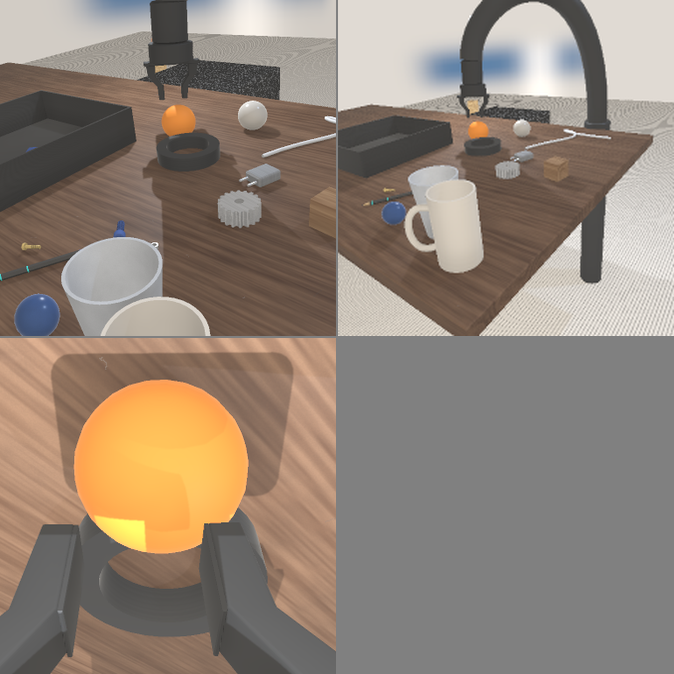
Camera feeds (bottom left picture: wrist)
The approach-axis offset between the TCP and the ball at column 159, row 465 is 20 mm.
